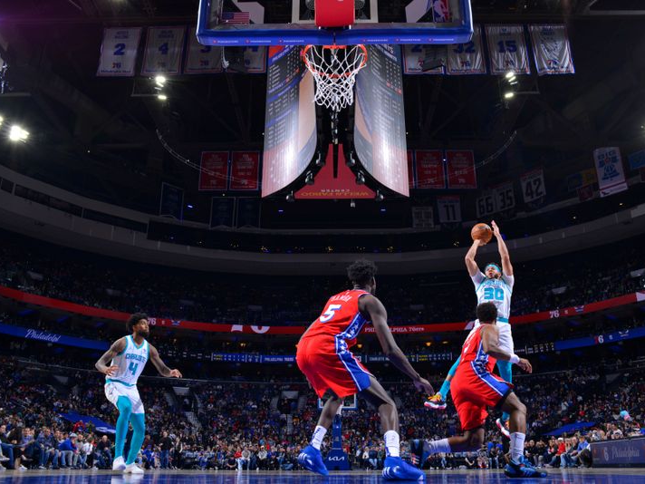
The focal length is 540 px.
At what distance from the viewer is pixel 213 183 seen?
2339 cm

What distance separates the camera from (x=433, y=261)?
3741cm

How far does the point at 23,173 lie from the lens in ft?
98.9

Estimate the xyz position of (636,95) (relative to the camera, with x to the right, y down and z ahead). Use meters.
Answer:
(14.15, -6.59, 24.27)

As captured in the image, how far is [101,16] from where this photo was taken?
1763 centimetres

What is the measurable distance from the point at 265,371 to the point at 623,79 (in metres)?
28.2

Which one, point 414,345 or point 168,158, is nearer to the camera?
point 168,158

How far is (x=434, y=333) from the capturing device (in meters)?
37.6

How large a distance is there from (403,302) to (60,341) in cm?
2199

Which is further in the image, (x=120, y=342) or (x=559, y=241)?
(x=559, y=241)

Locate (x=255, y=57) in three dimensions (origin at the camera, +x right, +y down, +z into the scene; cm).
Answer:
(-207, -573, 1687)

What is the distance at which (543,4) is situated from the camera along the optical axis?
17.4 meters

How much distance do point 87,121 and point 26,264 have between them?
10.0 meters

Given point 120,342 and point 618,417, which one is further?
point 618,417

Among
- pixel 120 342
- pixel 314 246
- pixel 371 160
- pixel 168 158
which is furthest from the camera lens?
pixel 314 246

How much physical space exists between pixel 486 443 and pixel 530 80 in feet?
52.5

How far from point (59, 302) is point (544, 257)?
30.7m

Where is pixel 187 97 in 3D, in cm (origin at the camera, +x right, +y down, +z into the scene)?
(-652, -701, 2638)

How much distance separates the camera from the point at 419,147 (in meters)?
27.6

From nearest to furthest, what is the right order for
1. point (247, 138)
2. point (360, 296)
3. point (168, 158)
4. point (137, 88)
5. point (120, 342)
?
point (360, 296), point (120, 342), point (137, 88), point (247, 138), point (168, 158)

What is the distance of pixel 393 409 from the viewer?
4.78m

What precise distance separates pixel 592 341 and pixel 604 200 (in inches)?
327

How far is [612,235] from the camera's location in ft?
107
